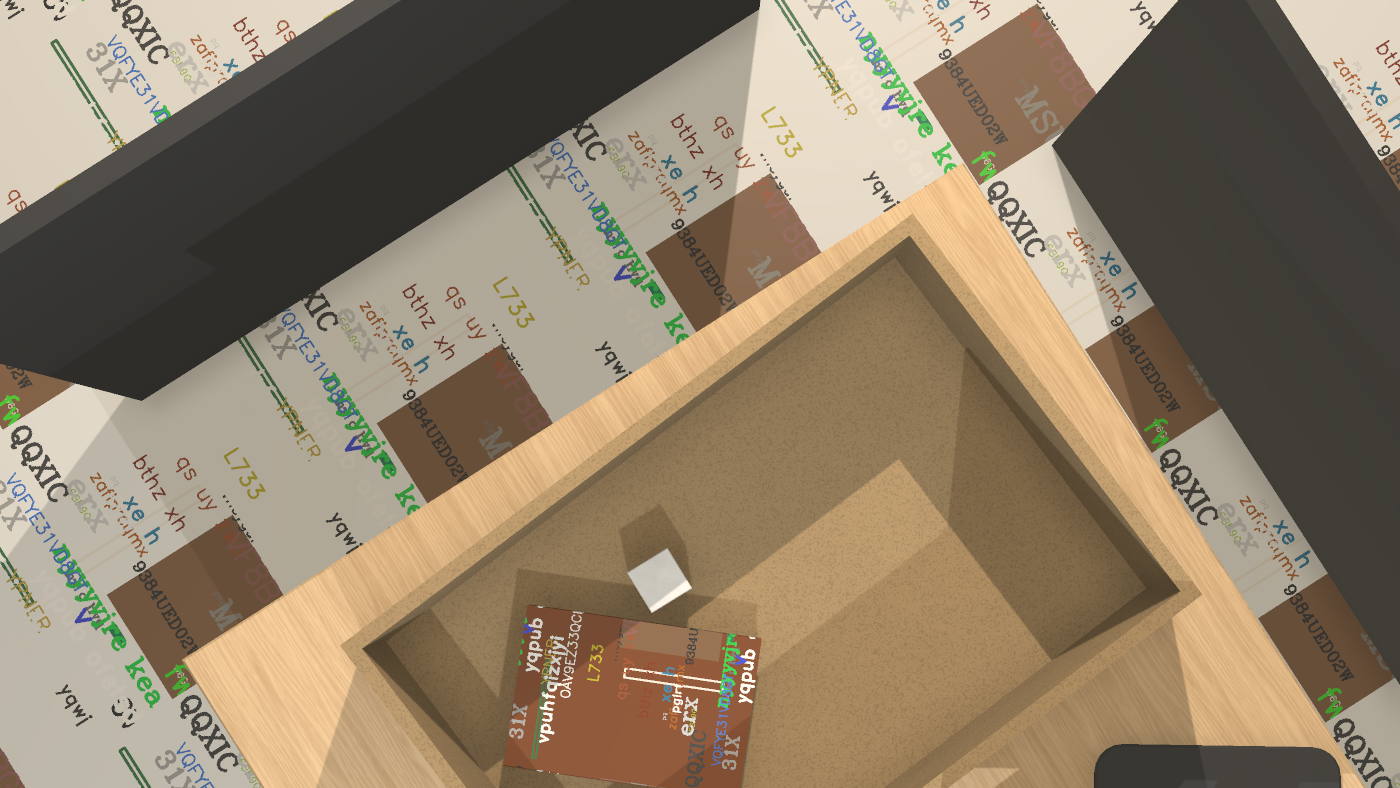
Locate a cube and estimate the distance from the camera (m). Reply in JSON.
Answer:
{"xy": [659, 580], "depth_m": 3.016}

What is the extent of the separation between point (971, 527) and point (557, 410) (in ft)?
3.29

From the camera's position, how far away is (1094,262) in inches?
156.64

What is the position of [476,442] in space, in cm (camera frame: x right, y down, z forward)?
(-26.1, 5.7, 396.9)

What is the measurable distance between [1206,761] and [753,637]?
1.377 ft

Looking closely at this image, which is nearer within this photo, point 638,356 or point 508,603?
point 508,603

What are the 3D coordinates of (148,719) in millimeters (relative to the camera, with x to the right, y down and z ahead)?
(-641, 378, 3955)

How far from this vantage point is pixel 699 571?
3059mm

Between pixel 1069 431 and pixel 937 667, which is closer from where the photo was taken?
pixel 1069 431

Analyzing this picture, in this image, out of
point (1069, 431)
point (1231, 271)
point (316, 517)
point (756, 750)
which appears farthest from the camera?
point (316, 517)

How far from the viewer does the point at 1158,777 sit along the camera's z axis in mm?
3043

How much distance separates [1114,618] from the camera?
300.9 cm

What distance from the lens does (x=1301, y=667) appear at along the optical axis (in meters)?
3.96

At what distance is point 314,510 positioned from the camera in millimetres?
3966

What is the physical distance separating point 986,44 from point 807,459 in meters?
1.07

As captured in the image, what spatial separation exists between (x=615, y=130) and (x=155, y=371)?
1.999 ft

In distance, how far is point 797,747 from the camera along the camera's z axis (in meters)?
3.05

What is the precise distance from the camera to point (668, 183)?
3.98 meters
